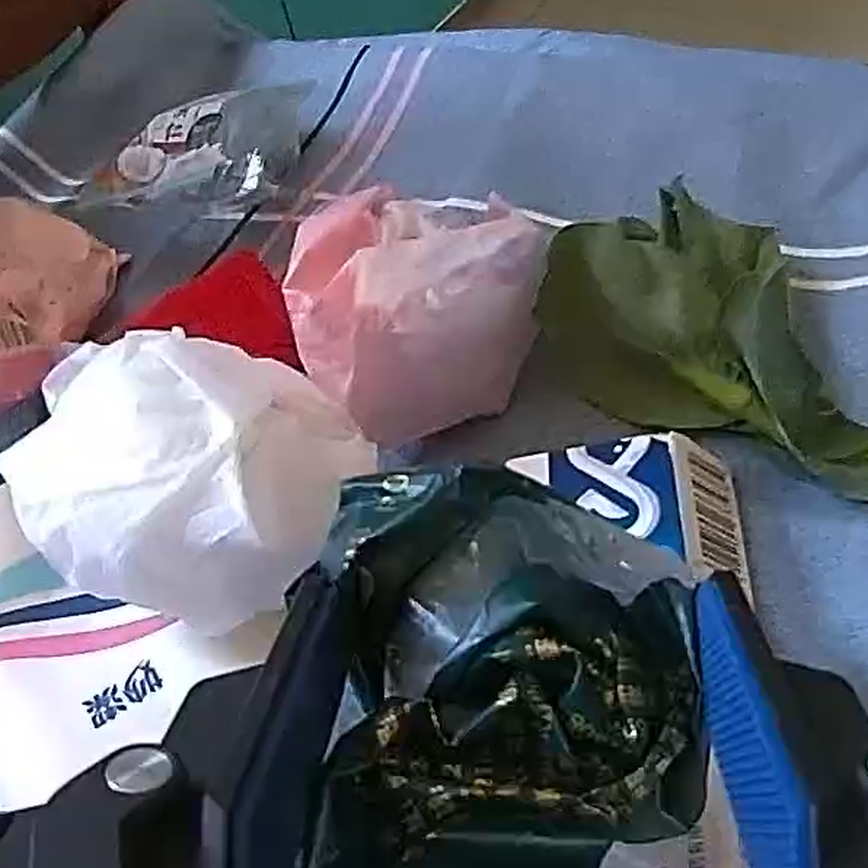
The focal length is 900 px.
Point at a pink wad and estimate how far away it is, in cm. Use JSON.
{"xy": [412, 322], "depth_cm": 20.5}
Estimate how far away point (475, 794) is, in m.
0.096
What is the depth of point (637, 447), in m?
0.208
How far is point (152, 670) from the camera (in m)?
0.174
